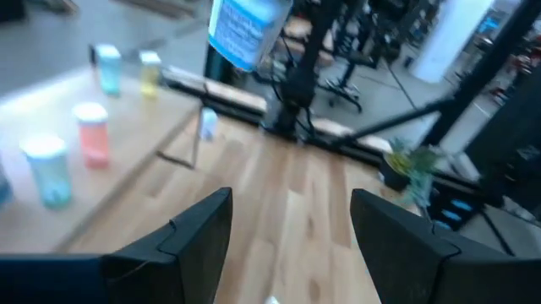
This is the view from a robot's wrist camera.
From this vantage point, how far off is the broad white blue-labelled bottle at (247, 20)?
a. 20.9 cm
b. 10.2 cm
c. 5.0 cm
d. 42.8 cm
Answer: a. 20.9 cm
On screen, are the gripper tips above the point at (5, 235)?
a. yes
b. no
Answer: a. yes
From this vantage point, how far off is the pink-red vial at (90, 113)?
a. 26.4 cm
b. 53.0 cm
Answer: a. 26.4 cm
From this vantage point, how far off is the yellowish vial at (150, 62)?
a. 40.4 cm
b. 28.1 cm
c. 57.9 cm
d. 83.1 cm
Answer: a. 40.4 cm
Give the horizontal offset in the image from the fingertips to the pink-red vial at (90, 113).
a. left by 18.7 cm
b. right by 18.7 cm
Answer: a. left by 18.7 cm
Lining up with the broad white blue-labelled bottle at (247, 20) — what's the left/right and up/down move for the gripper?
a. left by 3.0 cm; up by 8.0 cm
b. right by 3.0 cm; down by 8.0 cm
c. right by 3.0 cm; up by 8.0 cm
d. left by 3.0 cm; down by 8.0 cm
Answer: a. left by 3.0 cm; up by 8.0 cm
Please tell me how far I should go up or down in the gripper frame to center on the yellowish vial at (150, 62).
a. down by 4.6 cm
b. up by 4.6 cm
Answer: b. up by 4.6 cm
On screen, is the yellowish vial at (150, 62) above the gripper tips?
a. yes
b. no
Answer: a. yes
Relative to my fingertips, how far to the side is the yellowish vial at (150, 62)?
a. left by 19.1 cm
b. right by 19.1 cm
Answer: a. left by 19.1 cm
